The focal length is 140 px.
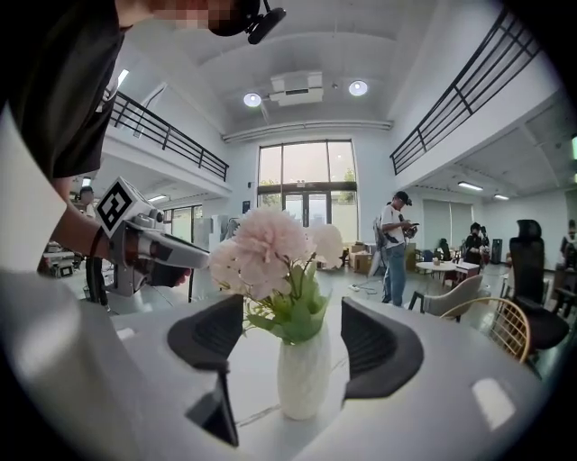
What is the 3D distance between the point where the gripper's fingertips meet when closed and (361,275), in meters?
3.639

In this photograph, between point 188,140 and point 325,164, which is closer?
point 188,140

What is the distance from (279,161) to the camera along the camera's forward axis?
481.1 cm

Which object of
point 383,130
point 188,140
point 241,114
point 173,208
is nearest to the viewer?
point 188,140

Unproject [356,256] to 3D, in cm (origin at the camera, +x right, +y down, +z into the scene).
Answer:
(176.5, 67.0, 335.0)

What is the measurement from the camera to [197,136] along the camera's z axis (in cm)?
341.0

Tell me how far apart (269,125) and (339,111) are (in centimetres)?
259.7

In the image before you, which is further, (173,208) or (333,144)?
(173,208)

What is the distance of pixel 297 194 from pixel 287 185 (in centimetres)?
49.9

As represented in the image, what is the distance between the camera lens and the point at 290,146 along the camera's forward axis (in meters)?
4.721

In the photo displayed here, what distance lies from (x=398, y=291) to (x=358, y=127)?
5.169 metres

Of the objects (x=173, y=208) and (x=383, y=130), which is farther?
(x=173, y=208)

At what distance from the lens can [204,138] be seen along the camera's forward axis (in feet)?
12.068

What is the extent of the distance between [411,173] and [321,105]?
3.856 m

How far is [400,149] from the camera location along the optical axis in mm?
3166

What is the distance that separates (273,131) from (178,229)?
6.001m

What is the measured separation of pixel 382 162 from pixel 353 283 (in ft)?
13.317

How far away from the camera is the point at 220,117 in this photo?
13.169 feet

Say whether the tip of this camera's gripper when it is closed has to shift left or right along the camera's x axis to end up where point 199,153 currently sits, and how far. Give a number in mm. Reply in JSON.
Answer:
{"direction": "left", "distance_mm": 2875}

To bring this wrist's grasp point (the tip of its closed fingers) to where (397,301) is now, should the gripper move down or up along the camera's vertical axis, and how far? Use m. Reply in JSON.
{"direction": "down", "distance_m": 0.831}

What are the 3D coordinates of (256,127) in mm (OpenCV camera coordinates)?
(-1268, -3994, 4453)

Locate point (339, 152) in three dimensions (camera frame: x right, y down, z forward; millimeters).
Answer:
(1796, -2814, 4356)

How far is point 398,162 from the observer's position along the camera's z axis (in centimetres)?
338.8

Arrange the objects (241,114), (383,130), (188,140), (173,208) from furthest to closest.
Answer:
(173,208) > (241,114) > (383,130) > (188,140)

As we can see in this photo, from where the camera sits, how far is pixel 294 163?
15.391 feet

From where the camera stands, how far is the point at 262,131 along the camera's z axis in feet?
14.402

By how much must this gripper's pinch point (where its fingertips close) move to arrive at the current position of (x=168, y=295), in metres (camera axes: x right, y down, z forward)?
(-2.353, 1.216, 1.879)
